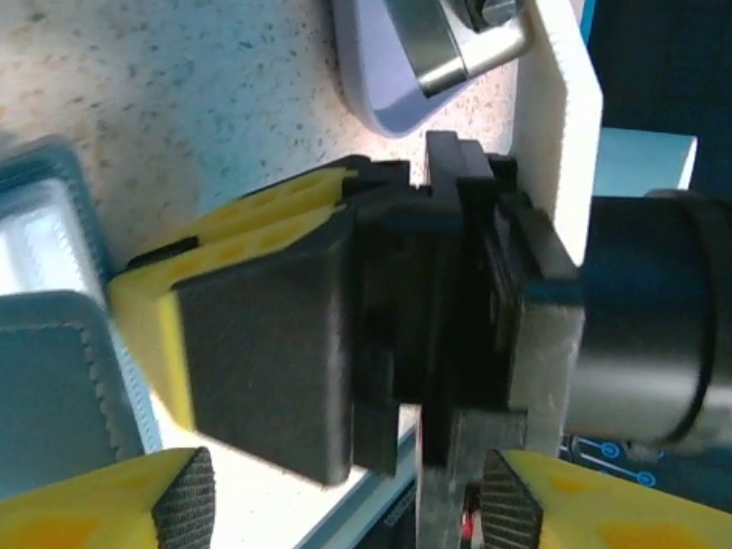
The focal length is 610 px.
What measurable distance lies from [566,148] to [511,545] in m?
0.065

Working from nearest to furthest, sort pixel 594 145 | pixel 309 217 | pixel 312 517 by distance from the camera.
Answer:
pixel 594 145 → pixel 309 217 → pixel 312 517

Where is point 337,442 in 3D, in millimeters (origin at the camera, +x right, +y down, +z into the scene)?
(-6, 35, 129)

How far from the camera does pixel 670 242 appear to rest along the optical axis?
5.07 inches

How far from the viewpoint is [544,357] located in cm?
9.6

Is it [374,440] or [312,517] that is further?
[312,517]

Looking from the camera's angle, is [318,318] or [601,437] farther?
[601,437]

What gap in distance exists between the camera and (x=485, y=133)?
0.361 m

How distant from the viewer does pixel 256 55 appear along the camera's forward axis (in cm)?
18.2

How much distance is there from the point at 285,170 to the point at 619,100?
44.3cm

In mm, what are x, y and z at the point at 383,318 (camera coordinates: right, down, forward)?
(3, 9, 123)

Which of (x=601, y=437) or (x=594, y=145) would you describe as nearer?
(x=594, y=145)

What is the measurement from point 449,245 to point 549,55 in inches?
1.46

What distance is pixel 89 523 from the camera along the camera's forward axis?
0.067m

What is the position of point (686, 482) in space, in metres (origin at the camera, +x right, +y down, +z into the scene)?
(0.299, 0.195, 0.583)

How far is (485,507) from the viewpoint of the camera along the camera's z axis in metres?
0.094

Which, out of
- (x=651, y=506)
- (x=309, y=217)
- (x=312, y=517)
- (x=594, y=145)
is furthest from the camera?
(x=312, y=517)

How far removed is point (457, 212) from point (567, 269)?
0.025 metres

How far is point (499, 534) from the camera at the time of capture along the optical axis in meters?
0.087

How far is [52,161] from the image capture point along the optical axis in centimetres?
13.4

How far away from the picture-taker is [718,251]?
12.6 cm

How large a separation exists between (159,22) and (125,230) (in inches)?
2.12

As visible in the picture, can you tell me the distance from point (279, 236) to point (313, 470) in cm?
5.1
